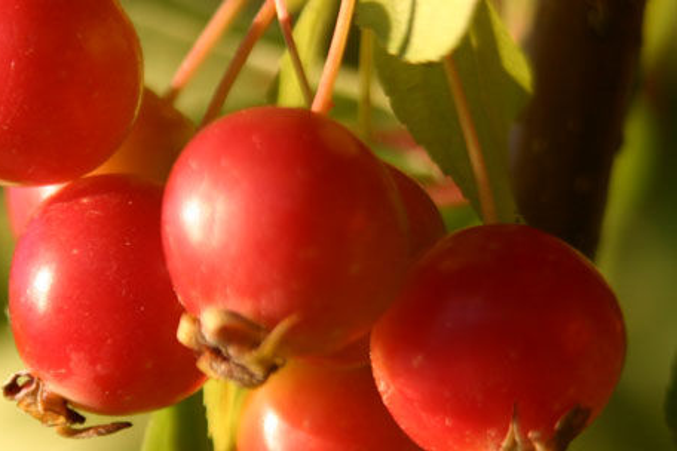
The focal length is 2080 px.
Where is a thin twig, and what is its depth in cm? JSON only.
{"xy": [471, 143], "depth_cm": 17.0}
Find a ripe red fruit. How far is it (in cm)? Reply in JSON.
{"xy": [499, 353], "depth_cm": 14.8}
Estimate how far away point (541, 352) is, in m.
0.15
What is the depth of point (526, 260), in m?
0.15
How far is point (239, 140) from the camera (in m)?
0.15
